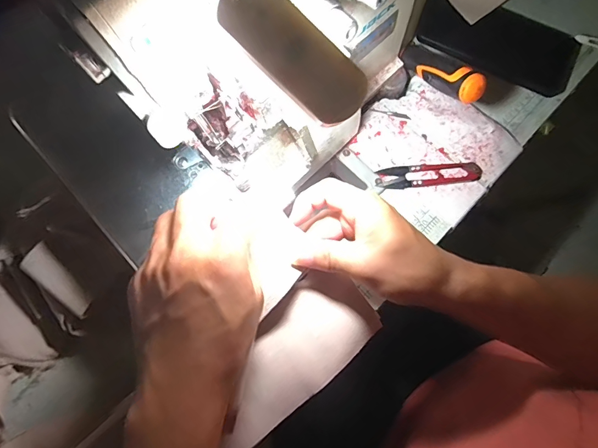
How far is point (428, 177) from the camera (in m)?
0.394
